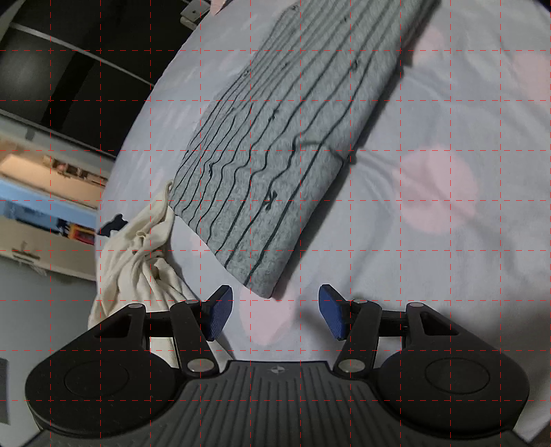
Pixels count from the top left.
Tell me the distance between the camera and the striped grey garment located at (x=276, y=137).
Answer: 24.5 centimetres
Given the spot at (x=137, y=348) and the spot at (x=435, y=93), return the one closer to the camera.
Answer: the spot at (x=137, y=348)
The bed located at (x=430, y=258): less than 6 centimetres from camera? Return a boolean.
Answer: false
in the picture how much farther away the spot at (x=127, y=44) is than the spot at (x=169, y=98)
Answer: 75.4 centimetres
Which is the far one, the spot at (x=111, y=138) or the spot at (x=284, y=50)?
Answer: the spot at (x=111, y=138)
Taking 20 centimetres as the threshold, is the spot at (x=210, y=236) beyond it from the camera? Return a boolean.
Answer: true
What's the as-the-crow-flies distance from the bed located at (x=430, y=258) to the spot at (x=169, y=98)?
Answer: 94.6 centimetres
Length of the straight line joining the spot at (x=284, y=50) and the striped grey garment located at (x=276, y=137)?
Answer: 18.5 centimetres
